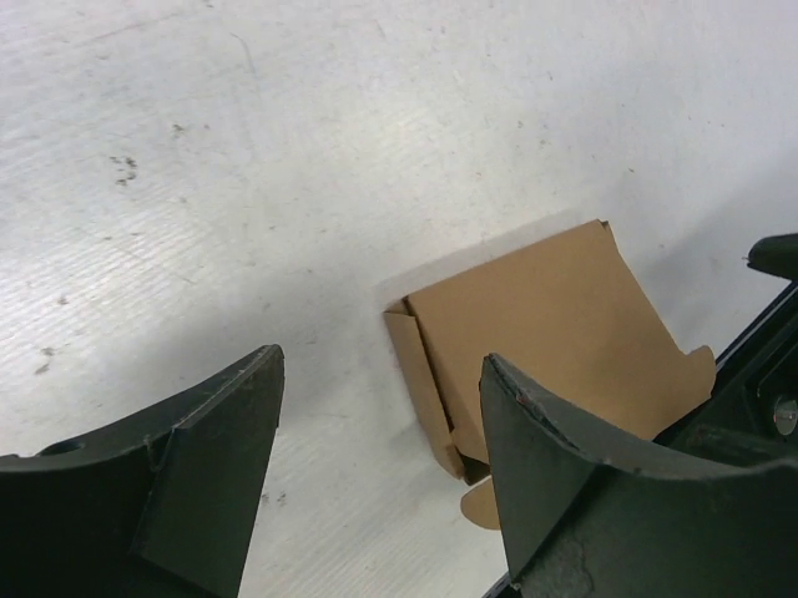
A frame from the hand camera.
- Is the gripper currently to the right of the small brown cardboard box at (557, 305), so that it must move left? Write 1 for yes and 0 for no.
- 0
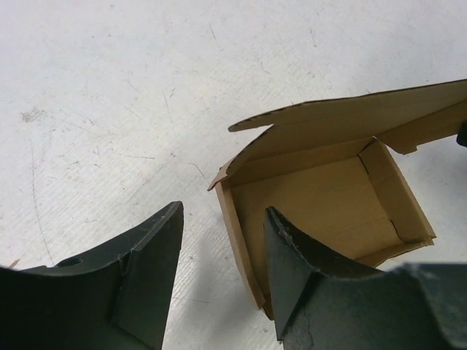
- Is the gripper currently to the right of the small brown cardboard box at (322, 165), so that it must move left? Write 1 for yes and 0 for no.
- 0
